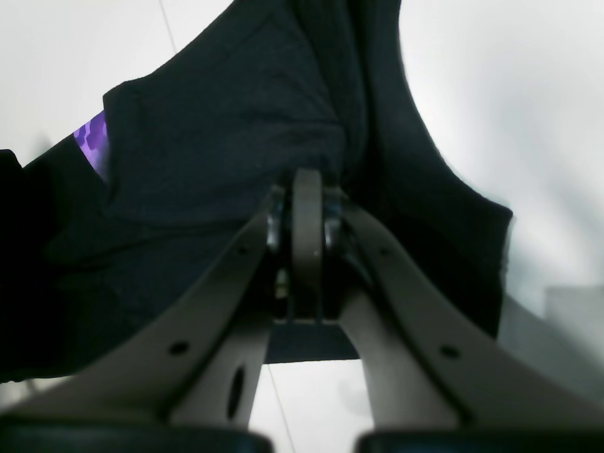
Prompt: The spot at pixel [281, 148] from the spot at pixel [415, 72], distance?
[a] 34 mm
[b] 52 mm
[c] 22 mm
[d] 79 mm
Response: d

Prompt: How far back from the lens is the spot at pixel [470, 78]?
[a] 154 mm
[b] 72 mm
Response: a

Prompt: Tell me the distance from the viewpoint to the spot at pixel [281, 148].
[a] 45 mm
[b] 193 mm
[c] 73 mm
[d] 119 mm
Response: b

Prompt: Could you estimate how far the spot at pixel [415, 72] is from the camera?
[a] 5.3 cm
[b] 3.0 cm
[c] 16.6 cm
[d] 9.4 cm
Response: c

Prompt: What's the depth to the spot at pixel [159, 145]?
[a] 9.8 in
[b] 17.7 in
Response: a

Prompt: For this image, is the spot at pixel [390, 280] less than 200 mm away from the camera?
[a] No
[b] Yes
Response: b

